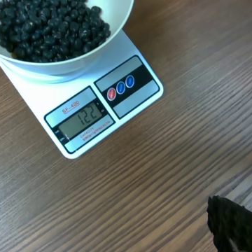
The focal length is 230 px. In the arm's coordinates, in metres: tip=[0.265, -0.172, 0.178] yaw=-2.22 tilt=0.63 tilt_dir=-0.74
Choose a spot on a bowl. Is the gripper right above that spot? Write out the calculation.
Bowl: pixel (53, 66)
Where the gripper would land: (97, 180)
Offset right in the image ≈ -0.042 m
Offset up in the image ≈ 0.103 m
Image right, in the arm's axes = (cos(yaw), sin(yaw)) = (cos(-2.22), sin(-2.22)) = (-0.605, -0.797)
Image up, in the arm's axes = (-sin(yaw), cos(yaw)) = (0.797, -0.605)
Move = offset right × image right + offset up × image up = -0.042 × (-0.605, -0.797) + 0.103 × (0.797, -0.605) = (0.108, -0.029) m
Target = tip + move = (0.265, -0.172) + (0.108, -0.029) = (0.373, -0.201) m
Distance to move = √(0.108² + (-0.029)²) = 0.112 m
Lined up (within 0.02 m)? 0.112 ≥ 0.02, so no
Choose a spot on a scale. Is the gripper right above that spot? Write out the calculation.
Scale: pixel (139, 88)
Where the gripper would land: (97, 180)
Offset right in the image ≈ 0.051 m
Offset up in the image ≈ 0.113 m
Image right, in the arm's axes = (cos(yaw), sin(yaw)) = (cos(-2.22), sin(-2.22)) = (-0.605, -0.797)
Image up, in the arm's axes = (-sin(yaw), cos(yaw)) = (0.797, -0.605)
Move = offset right × image right + offset up × image up = 0.051 × (-0.605, -0.797) + 0.113 × (0.797, -0.605) = (0.059, -0.109) m
Target = tip + move = (0.265, -0.172) + (0.059, -0.109) = (0.324, -0.281) m
Distance to move = √(0.059² + (-0.109)²) = 0.124 m
Lined up (within 0.02 m)? 0.124 ≥ 0.02, so no
